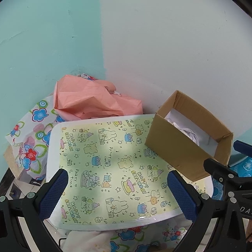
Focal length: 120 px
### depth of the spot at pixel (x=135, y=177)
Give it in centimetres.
The depth is 32.5 centimetres.

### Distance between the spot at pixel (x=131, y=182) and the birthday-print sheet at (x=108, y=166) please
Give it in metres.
0.083 metres or so.

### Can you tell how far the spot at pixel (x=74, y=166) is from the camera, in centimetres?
Its depth is about 29.8 centimetres.

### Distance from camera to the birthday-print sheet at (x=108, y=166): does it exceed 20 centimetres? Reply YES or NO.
YES

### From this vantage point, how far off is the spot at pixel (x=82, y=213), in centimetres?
The camera is 23.6 centimetres from the spot at pixel (x=82, y=213).

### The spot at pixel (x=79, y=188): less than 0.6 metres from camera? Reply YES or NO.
YES

